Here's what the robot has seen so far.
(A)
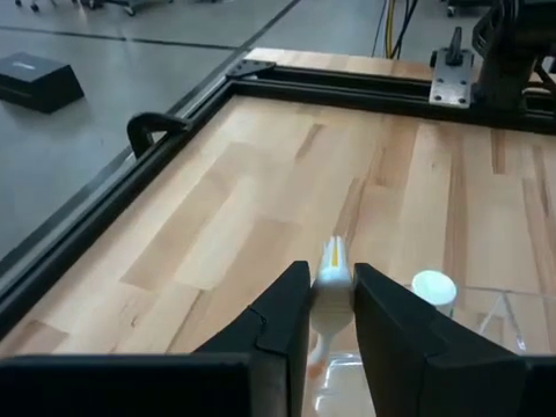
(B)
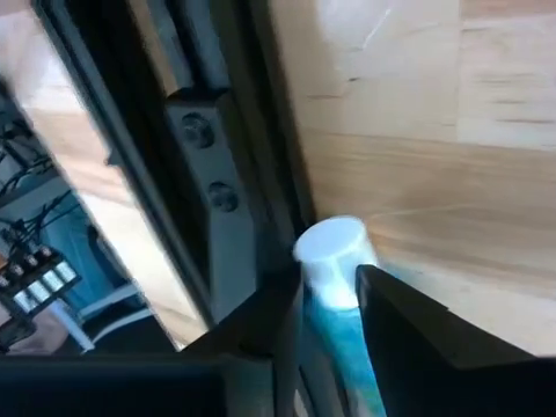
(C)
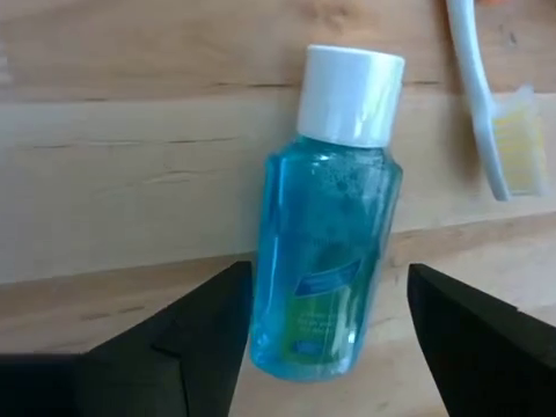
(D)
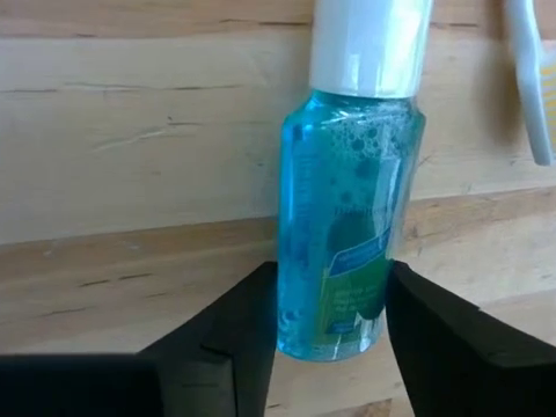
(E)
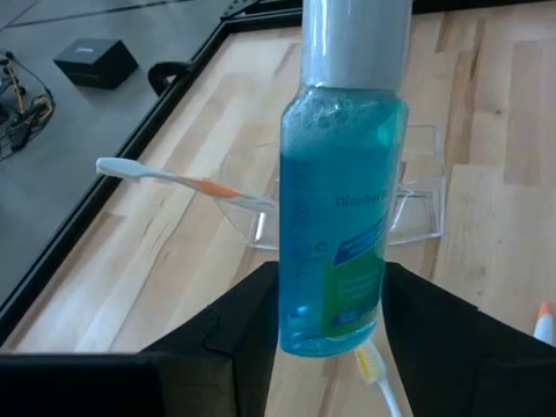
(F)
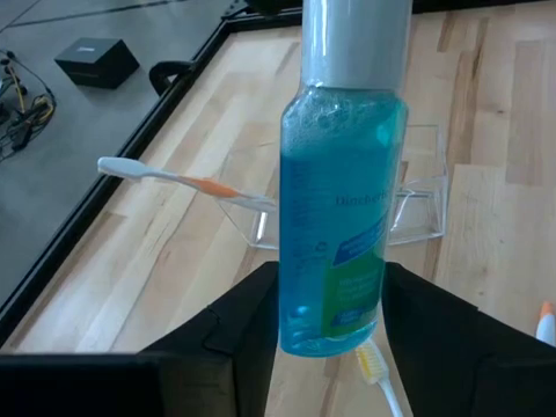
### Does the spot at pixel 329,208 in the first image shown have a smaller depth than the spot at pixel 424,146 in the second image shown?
nope

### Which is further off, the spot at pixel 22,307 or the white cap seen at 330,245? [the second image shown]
the spot at pixel 22,307

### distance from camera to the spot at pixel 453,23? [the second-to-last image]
48.5 cm

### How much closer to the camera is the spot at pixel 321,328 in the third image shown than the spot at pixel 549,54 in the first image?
31.2 cm

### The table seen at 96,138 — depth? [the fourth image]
8.5 cm

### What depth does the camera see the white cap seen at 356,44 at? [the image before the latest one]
7.2 cm

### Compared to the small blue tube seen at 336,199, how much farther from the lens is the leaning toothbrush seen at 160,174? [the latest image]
20.2 cm

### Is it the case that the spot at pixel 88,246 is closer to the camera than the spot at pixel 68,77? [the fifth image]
yep

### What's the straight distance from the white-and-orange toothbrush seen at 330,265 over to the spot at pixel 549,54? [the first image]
46.2 cm

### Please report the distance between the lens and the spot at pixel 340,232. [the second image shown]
10.9 cm

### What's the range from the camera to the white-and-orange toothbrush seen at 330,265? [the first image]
10.3 cm

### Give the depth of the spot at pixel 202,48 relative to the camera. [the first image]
294.7 cm

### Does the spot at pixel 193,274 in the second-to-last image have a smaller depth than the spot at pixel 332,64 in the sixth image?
nope

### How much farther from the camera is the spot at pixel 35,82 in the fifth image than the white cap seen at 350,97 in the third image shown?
305.8 cm

